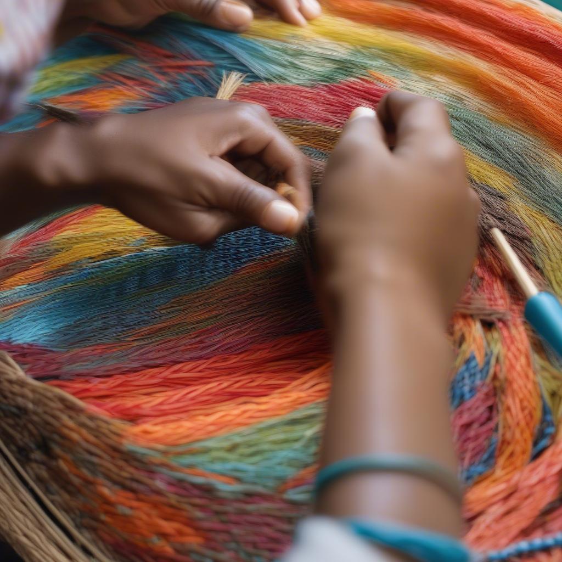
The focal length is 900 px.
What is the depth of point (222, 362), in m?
0.53
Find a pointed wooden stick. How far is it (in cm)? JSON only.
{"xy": [514, 264], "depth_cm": 51.0}
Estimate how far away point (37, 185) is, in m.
0.53
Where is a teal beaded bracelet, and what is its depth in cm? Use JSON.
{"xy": [391, 467], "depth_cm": 39.8}
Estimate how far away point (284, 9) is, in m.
0.65
